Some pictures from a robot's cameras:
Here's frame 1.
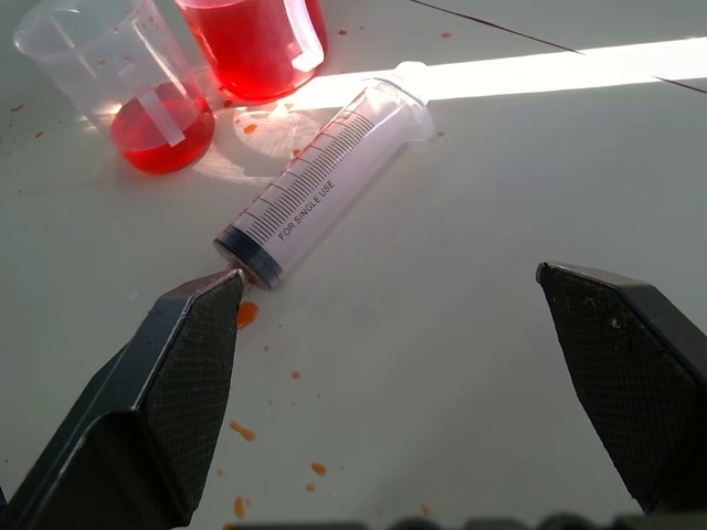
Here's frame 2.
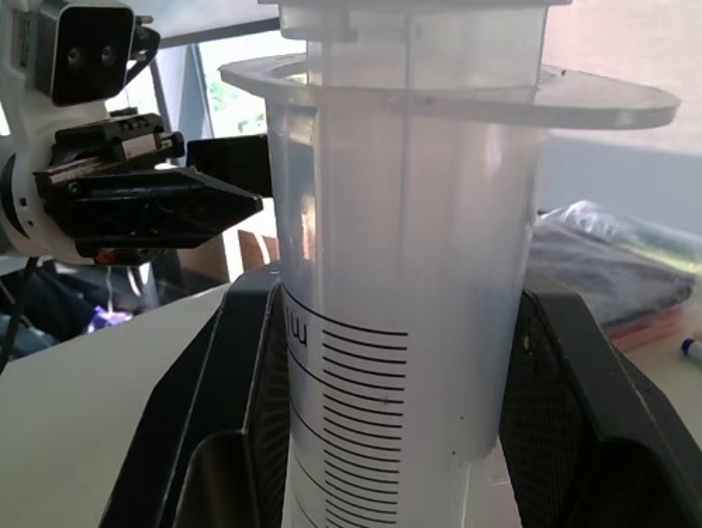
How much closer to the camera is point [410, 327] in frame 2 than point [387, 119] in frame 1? 0.163 metres.
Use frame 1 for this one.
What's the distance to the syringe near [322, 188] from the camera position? 0.218 metres.
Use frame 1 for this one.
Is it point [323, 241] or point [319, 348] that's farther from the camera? Point [323, 241].
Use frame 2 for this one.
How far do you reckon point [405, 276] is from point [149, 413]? 0.034 metres.
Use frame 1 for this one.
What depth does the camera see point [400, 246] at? 0.215 metres.
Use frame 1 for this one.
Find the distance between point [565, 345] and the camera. 0.093 metres.
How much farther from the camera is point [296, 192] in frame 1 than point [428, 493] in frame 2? 0.134 metres.
